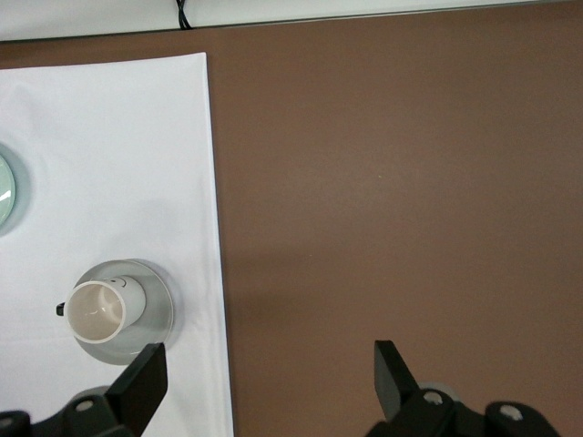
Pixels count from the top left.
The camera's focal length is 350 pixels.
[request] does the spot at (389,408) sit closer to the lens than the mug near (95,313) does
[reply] Yes.
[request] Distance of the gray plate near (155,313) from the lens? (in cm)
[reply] The camera is 60.6 centimeters from the gray plate near (155,313).
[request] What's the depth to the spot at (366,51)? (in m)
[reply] 0.595 meters, roughly.
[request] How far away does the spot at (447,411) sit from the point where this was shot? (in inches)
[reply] Close to 3.8 inches.
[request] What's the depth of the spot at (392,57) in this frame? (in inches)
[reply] It's roughly 23.4 inches from the lens.
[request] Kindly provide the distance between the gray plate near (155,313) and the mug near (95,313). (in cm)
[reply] Best guess: 10.4 centimeters.
